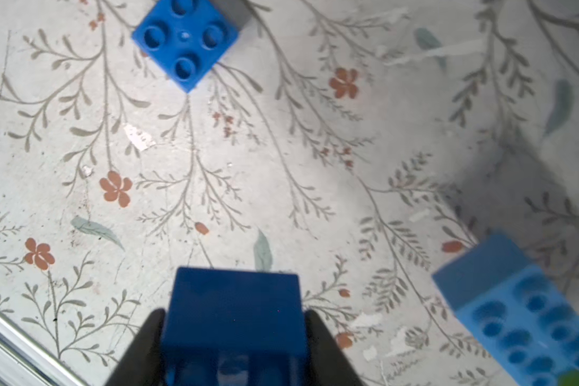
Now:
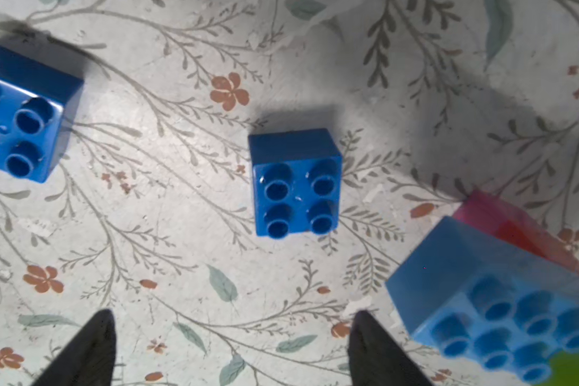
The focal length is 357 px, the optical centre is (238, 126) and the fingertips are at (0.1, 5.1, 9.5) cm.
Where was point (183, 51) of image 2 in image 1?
[325, 37]
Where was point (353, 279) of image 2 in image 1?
[373, 292]
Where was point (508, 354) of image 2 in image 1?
[527, 354]
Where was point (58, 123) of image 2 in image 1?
[221, 51]
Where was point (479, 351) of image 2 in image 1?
[504, 343]
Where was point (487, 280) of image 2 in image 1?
[531, 276]
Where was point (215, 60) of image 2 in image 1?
[345, 54]
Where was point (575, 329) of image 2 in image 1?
out of view
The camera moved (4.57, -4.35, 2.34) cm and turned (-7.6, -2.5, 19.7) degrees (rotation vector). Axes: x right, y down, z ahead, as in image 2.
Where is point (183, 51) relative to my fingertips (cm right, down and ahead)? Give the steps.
Match in image 1: (325, 37)
Lens distortion: small
With the camera's turn undone = (325, 37) rotated by (7.6, 2.5, -19.7) degrees = (300, -44)
Shift in x = 300 - 183 = 117 px
Pixels from centre = 300 - 238 = 62 px
Depth = (focal length * move right - pixels from centre * move ahead) / shift = (357 * 4.57 - 62 * 2.34) / 117 = (1631.49 - 145.08) / 117 = 1486.41 / 117 = 12.7 cm
Right of the camera ~ -1.9 cm
Down from the camera ~ -2.5 cm
From the fingertips = (right, down, depth) - fingertips = (-1.9, -2.5, 12.7) - (0.1, 5.1, 9.5) = (-2.0, -7.6, 3.2) cm
Would the fingertips close on that exact spot? no
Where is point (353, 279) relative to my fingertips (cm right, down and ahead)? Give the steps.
Match in image 1: (373, 292)
Lens distortion: small
With the camera's turn undone = (373, 292) rotated by (7.6, 2.5, -19.7) degrees = (424, 186)
Shift in y = 186 - 279 = -93 px
Pixels from centre = 186 - 126 = 60 px
Depth = (focal length * move down - pixels from centre * move ahead) / shift = (357 * (-4.35) - 60 * 2.34) / (-93) = (-1552.95 - 140.4) / (-93) = -1693.35 / (-93) = 18.2 cm
Right of the camera ~ 5.9 cm
Down from the camera ~ 7.3 cm
From the fingertips = (right, down, depth) - fingertips = (5.9, 7.3, 18.2) - (0.1, 5.1, 9.5) = (5.8, 2.2, 8.7) cm
Would the fingertips close on that exact spot? no
